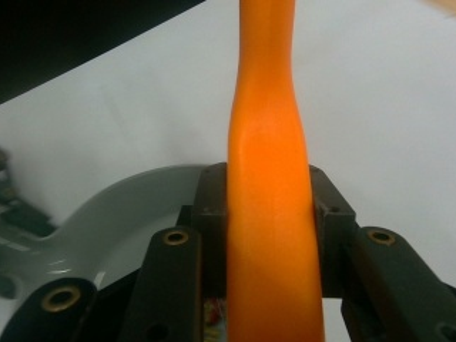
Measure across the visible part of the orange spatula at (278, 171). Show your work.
True size ≈ 2.3 cm
Endpoints: (227, 171), (309, 171)
Size in pixels = 309 - 227 = 82 px
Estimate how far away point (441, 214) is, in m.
0.19
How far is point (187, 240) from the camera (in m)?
0.07
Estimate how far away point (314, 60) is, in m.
0.27
